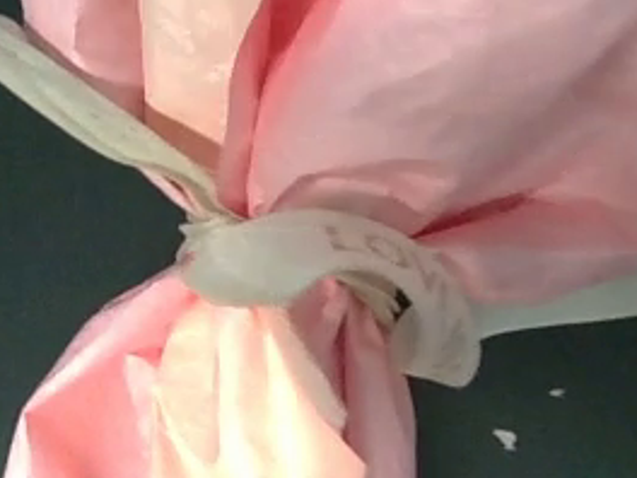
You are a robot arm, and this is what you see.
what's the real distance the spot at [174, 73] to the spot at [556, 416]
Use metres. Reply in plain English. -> Looks like 0.132 m.
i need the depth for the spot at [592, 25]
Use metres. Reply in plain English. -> 0.158 m from the camera.
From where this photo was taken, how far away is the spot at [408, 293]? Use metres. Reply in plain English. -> The spot at [408, 293] sits about 0.189 m away.
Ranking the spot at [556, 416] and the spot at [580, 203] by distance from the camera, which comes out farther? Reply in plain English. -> That would be the spot at [556, 416].
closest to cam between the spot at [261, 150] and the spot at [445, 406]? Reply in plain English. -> The spot at [261, 150], by the look of it.
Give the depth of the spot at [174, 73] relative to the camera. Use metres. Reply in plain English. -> 0.204 m or so.
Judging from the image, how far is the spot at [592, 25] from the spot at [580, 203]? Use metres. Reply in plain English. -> About 0.055 m apart.
